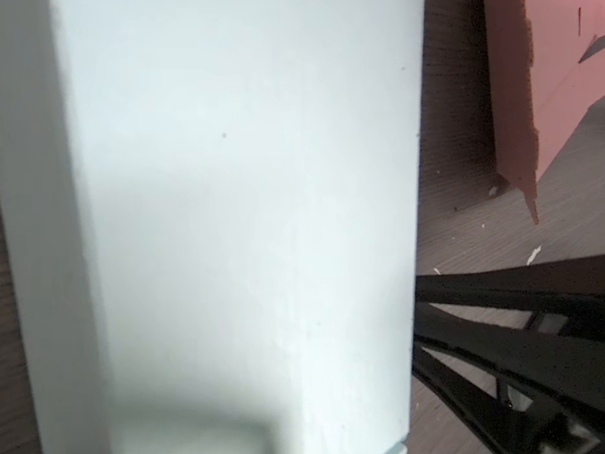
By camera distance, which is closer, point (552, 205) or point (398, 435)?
point (398, 435)

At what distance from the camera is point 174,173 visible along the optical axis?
0.244ft

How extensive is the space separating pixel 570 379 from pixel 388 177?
0.243ft

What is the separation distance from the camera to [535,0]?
32.5cm

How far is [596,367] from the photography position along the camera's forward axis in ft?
0.47

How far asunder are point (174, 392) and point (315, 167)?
0.06 meters

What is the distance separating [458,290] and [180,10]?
13.6cm

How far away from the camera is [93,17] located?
62 mm

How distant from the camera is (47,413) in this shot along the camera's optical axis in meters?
0.08

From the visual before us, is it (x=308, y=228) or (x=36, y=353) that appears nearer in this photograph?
(x=36, y=353)

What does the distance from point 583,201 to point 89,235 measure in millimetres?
525

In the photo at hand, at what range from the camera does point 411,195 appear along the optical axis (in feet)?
0.46

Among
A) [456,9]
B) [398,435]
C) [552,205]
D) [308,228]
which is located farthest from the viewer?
[552,205]

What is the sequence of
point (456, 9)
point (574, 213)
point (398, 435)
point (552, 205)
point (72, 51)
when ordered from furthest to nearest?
1. point (574, 213)
2. point (552, 205)
3. point (456, 9)
4. point (398, 435)
5. point (72, 51)

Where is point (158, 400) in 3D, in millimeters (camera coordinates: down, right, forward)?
(29, -26, 74)

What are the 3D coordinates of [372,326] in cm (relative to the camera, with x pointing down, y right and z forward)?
(2.6, 1.8, 13.0)

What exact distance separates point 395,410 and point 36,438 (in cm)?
10.5

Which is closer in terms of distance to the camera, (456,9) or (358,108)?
(358,108)

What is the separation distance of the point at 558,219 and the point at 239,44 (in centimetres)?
42.1

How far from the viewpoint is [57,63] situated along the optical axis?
0.192 ft

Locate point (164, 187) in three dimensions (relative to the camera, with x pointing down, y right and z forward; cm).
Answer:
(-0.7, -2.4, 7.3)

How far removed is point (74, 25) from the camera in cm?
6.0

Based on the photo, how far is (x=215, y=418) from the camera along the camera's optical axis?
0.09 m
